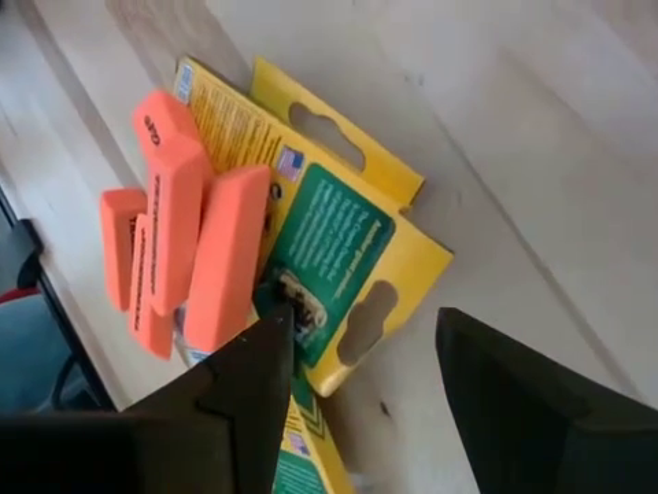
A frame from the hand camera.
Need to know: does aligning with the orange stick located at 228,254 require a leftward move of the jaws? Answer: yes
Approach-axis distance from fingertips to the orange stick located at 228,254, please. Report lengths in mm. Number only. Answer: 28
